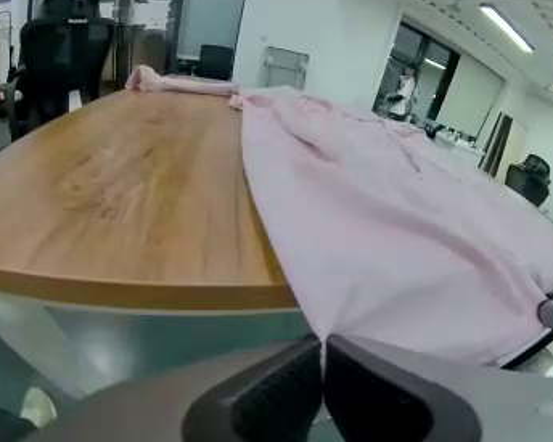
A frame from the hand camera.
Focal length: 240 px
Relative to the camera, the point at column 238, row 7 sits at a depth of 299 centimeters.
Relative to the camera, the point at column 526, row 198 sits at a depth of 153 centimeters.
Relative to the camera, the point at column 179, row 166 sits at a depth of 23 centimeters.
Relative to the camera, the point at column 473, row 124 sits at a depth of 430 centimeters.
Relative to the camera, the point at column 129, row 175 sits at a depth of 21 centimeters.
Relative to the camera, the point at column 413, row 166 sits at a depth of 32 centimeters.
